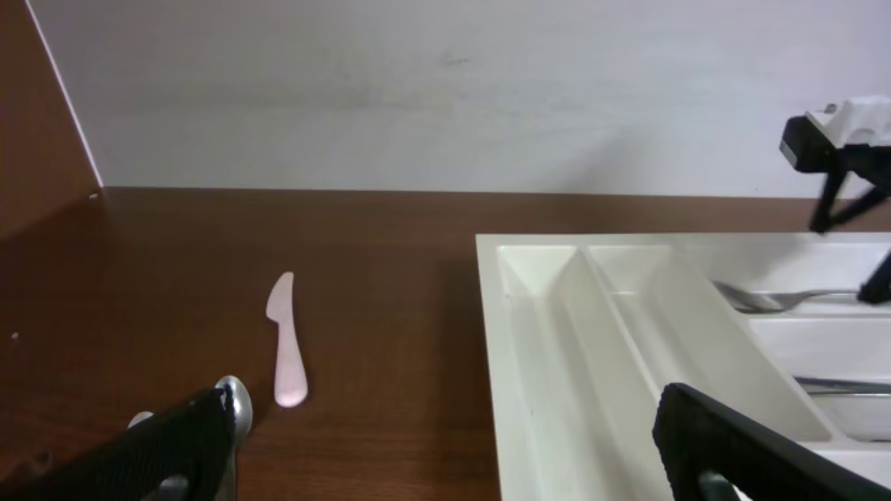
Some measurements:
A person faces the camera. To push the pale plastic utensil at 293,390 toward the metal utensil at 756,304, which way should they slide it, their right or left?
left

Would a small pan to the right move the metal utensil at 756,304 closer to the edge of the picture?
no

